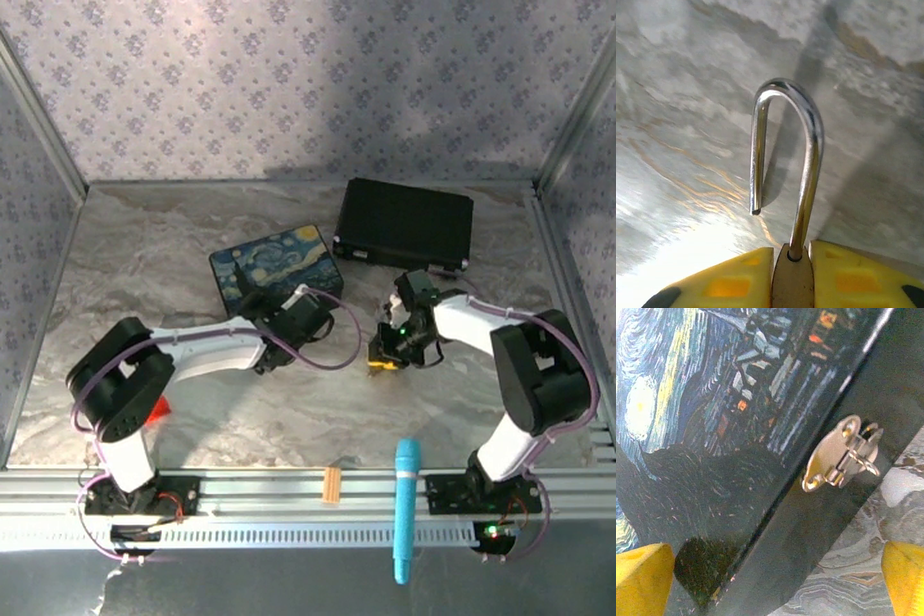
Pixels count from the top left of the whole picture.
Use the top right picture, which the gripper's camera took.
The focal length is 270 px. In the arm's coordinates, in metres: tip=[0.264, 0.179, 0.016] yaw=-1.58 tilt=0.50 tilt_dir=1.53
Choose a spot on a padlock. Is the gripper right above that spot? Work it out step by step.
Padlock: pixel (791, 282)
Going straight down, the gripper lands at: (798, 248)
Offset right in the image ≈ 0.007 m, ignoring height (the point only appears left of the landing spot because of the viewpoint)
Offset up in the image ≈ 0.006 m, ignoring height (the point only appears below the landing spot because of the viewpoint)
Image right, in the arm's axes = (cos(yaw), sin(yaw)) = (cos(-1.58), sin(-1.58)) = (-0.009, -1.000)
Image up, in the arm's axes = (-sin(yaw), cos(yaw)) = (1.000, -0.009)
Move = offset right · image right + offset up · image up = 0.007 · (-0.009, -1.000) + 0.006 · (1.000, -0.009) = (0.006, -0.007) m
Target = tip + move = (0.264, 0.179) + (0.006, -0.007) = (0.270, 0.172) m
Distance to move = √(0.006² + (-0.007)²) = 0.009 m
Lined up (within 0.02 m)? 0.009 < 0.02, so yes
